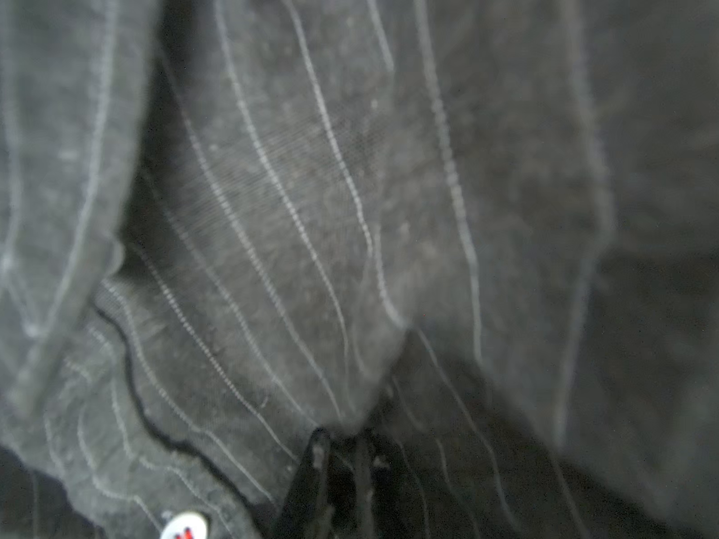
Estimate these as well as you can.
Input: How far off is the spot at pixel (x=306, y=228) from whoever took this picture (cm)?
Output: Roughly 7.5 cm.
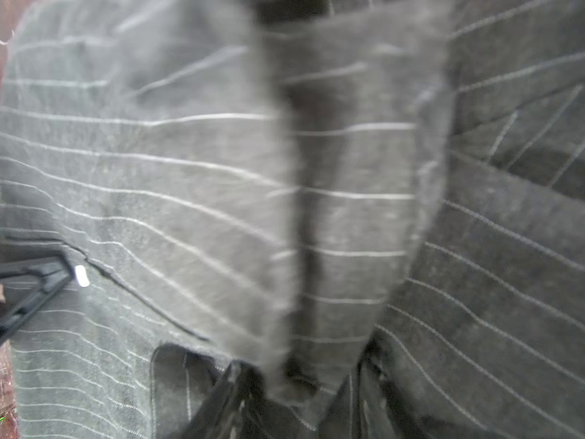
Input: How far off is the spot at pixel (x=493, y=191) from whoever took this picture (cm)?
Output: Roughly 6.9 cm.
